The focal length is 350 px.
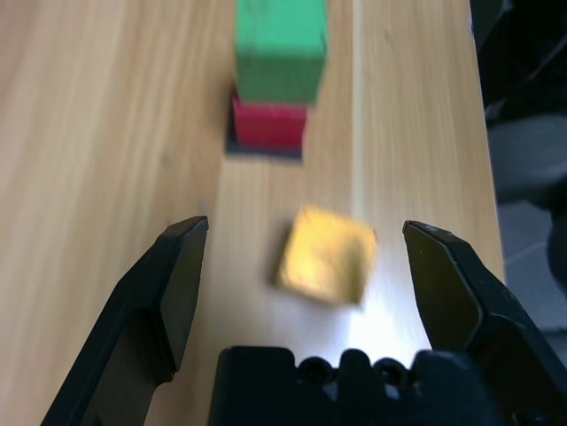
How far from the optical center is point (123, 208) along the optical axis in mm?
201

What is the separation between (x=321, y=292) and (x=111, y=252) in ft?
0.390

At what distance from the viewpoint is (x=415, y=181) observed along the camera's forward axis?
0.716ft

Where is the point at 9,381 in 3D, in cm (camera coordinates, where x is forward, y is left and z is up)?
(16.9, 13.4, -8.0)

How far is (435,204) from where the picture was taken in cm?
21.4

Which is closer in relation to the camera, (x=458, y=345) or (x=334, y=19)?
(x=458, y=345)

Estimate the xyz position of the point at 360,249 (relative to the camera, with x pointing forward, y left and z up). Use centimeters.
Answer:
(16.2, -3.6, -1.6)

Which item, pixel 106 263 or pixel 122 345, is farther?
pixel 106 263

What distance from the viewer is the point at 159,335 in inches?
3.17

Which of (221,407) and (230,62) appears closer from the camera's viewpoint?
(221,407)

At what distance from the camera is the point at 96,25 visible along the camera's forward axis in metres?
0.242

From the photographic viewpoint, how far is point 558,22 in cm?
73.2

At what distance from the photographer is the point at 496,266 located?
0.667 ft

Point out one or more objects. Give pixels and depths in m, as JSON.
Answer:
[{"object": "yellow block", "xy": [322, 255], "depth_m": 0.161}]

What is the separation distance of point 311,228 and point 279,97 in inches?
2.71

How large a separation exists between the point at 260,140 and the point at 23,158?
142 millimetres

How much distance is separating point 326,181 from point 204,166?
0.247 feet

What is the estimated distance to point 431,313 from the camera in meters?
0.101
